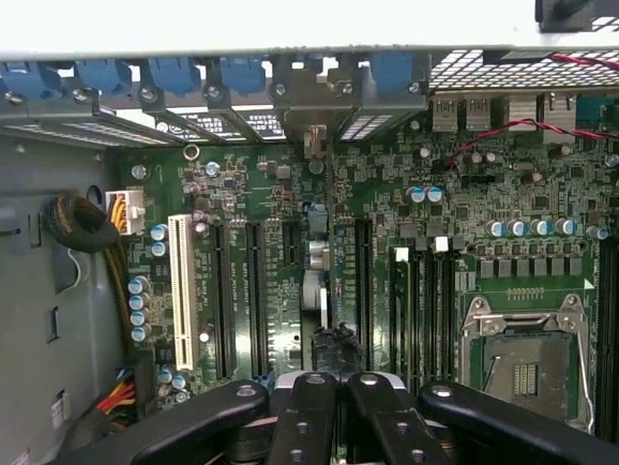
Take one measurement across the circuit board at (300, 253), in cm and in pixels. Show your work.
True size ≈ 27.6 cm
Edges: (127, 239), (599, 279)
Apparent size = √((599 − 127)² + (279 − 239)²) = 474 px
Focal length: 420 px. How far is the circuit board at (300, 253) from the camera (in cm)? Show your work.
Distance from the camera = focal length × true size ÷ apparent size = 420 × 27.6 ÷ 474 = 24.5 cm
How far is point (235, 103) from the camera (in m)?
0.133
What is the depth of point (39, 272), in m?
0.176
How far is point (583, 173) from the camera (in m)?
0.241
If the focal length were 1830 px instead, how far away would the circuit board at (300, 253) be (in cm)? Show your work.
Distance from the camera = focal length × true size ÷ apparent size = 1830 × 27.6 ÷ 474 = 106.6 cm
